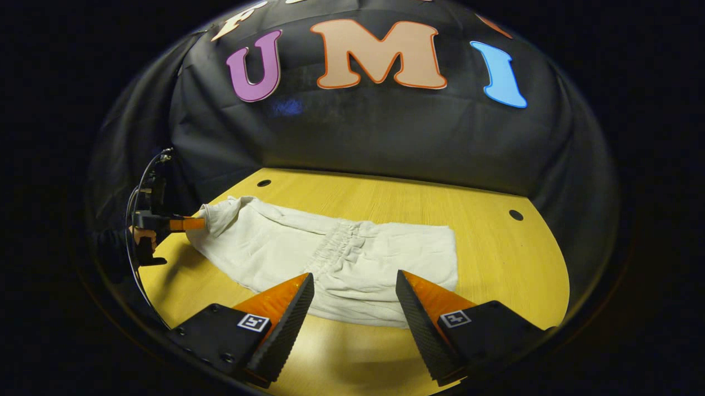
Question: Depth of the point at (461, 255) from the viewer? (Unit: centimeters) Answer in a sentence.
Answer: Looking through the camera, the point at (461, 255) is about 30.1 cm away.

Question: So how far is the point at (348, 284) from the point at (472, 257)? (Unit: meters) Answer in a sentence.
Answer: Going straight from the point at (348, 284) to the point at (472, 257) covers 0.263 m.

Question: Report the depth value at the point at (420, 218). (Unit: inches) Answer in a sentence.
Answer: Relative to the camera, the point at (420, 218) sits at a depth of 16.6 in.

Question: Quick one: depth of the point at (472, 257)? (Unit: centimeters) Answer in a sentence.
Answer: The point at (472, 257) lies at roughly 29.1 cm from the camera.

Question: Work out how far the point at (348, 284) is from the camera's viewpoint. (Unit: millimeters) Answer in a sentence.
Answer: The depth of the point at (348, 284) is 234 mm.

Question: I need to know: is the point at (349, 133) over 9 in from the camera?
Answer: Yes.

